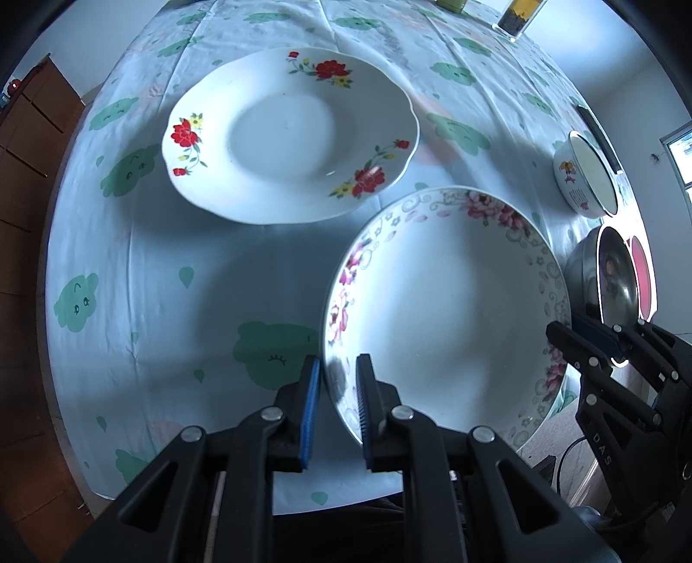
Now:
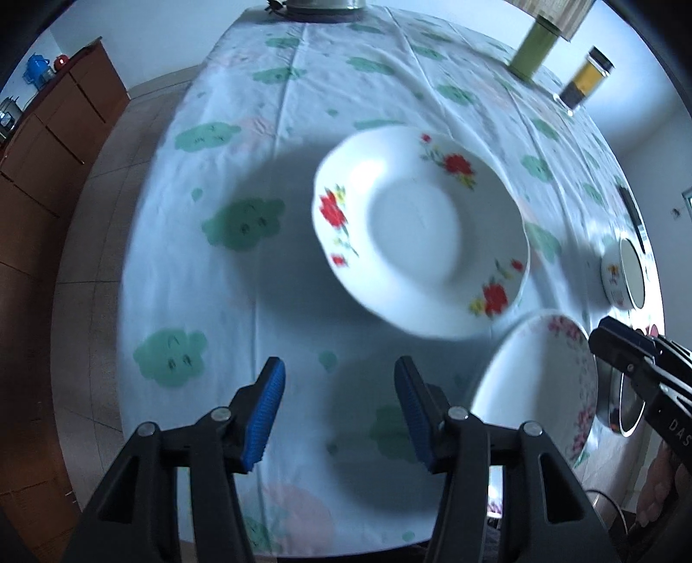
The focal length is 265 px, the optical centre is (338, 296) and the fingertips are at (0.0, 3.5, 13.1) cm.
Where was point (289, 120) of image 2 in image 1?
[177, 79]
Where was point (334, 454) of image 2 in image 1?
[201, 381]
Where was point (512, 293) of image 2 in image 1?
[394, 172]
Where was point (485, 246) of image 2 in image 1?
[364, 135]
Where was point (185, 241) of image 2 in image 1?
[88, 200]
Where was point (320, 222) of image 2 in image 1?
[168, 146]
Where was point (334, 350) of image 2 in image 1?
[196, 261]
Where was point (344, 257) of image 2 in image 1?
[187, 168]
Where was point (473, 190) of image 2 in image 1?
[349, 88]
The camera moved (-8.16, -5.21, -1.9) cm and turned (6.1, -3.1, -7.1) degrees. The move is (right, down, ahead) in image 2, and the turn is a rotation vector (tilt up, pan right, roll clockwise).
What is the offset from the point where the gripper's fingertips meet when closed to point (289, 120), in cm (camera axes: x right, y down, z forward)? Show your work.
Same point in image 1: (177, 79)
Lens distortion: too large to triangulate
Depth ≈ 21.7 cm
Right of the camera ≈ -4.9 cm
Down from the camera ≈ -17.4 cm
From the fingertips = (right, down, depth) - fingertips = (-4.9, -17.4, 21.7) - (0.0, 3.5, 13.1) = (-4.9, -20.9, 8.6) cm
Between the fingers? no
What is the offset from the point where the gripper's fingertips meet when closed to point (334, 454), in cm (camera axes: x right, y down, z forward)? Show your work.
Same point in image 1: (201, 381)
Lens distortion: too large to triangulate
Depth ≈ 16.3 cm
Right of the camera ≈ -0.3 cm
Down from the camera ≈ 11.2 cm
From the fingertips = (right, down, depth) - fingertips = (-0.3, 11.2, 16.3) - (0.0, 3.5, 13.1) = (-0.3, 7.7, 3.2) cm
Between the fingers? no
